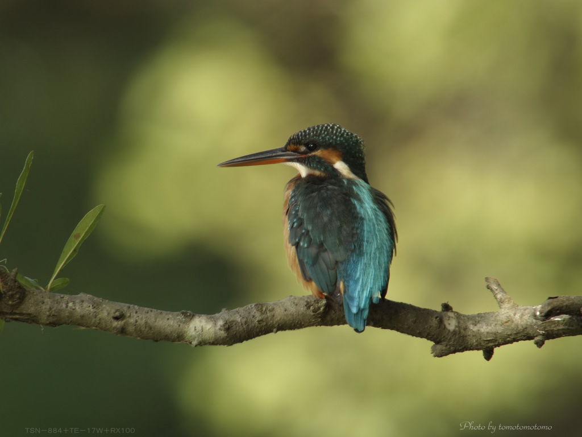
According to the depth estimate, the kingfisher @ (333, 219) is 20.6 in from the camera.
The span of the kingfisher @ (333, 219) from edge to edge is 2.4 in.
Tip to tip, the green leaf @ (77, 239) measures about 1.7 in.
